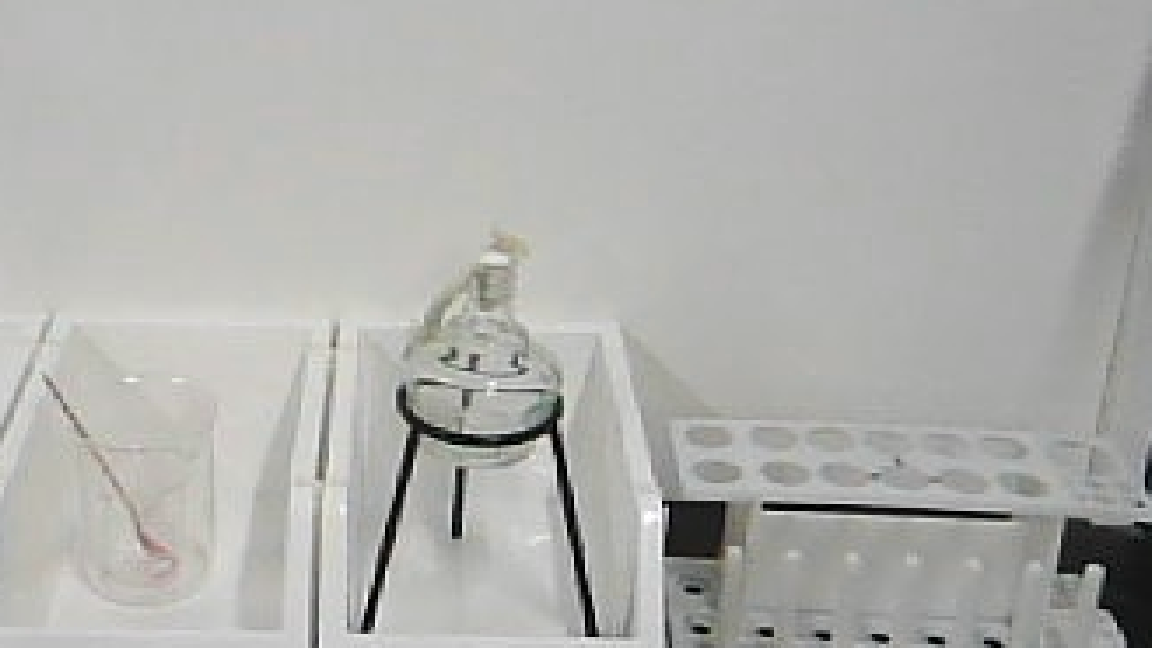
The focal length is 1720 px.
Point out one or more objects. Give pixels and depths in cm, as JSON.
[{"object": "black wire tripod stand", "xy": [551, 432], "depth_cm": 95.9}, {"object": "glass alcohol lamp", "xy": [474, 397], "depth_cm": 83.2}, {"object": "small glass beaker in bin", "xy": [152, 443], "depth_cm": 96.3}, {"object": "red stirring rod", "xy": [159, 548], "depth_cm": 92.1}, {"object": "white test tube rack", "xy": [880, 562], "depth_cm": 86.4}]
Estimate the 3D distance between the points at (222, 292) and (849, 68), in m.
0.35
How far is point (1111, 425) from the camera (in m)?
0.96
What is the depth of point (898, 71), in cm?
88.3
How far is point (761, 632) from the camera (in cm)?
84.8
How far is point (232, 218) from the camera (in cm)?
93.0
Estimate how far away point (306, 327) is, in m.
0.95
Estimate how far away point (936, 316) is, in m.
0.94
